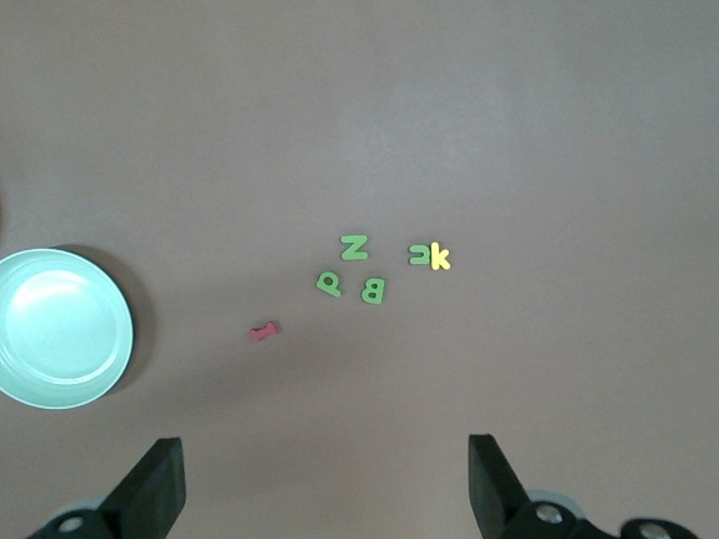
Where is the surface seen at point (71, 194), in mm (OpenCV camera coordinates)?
(-347, -91, 579)

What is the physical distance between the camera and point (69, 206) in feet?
1.907

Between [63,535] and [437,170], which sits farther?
[437,170]

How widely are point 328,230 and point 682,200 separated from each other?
0.434 meters

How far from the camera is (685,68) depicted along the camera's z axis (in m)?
0.564

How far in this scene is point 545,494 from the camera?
0.634 meters

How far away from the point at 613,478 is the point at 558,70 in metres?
0.527

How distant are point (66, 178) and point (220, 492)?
441mm

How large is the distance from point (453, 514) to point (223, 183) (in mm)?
522

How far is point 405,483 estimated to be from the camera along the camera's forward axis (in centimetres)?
63.6

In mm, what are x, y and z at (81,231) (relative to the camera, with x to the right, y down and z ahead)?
(-338, -46, 585)

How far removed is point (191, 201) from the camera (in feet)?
1.907

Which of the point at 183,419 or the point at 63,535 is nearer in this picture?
the point at 63,535

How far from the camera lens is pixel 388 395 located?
2.027 ft

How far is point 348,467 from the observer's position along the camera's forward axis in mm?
632

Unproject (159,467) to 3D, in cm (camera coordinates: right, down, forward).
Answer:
(-5.4, 5.3, 13.0)

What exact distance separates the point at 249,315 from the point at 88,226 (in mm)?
223

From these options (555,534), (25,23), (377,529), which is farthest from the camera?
(377,529)

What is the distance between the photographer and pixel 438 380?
2.020 ft

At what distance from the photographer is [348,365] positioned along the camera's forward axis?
2.007 feet

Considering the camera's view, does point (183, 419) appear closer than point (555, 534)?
No

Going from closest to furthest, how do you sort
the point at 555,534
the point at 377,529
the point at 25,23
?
the point at 555,534 → the point at 25,23 → the point at 377,529

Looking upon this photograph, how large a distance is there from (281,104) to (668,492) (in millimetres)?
708
